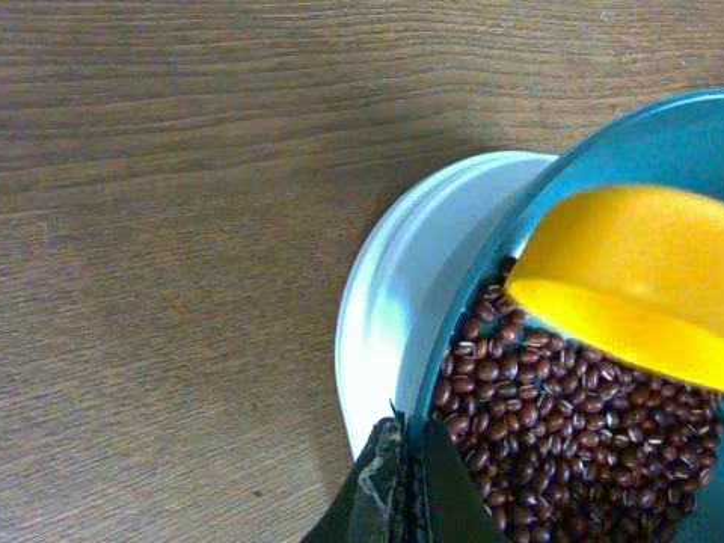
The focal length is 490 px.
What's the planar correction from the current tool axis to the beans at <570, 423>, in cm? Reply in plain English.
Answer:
Move 5.3 cm right and 4.8 cm down.
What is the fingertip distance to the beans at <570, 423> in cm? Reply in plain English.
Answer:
9.1 cm in a straight line.
